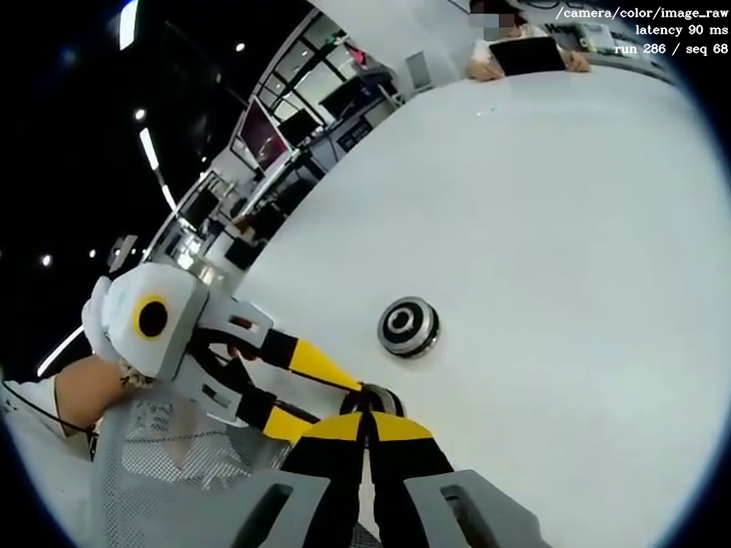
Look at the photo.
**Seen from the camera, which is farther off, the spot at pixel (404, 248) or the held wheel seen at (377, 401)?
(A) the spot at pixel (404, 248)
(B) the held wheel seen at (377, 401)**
A

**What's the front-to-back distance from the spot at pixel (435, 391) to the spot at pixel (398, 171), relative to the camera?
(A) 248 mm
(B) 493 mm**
A

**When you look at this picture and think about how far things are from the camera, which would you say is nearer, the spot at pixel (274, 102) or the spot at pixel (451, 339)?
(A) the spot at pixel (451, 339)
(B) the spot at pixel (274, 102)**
A

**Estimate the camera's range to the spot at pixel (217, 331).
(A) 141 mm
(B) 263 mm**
A

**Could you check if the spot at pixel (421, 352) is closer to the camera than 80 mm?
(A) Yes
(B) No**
B

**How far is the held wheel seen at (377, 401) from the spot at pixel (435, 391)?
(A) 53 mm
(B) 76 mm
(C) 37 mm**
C

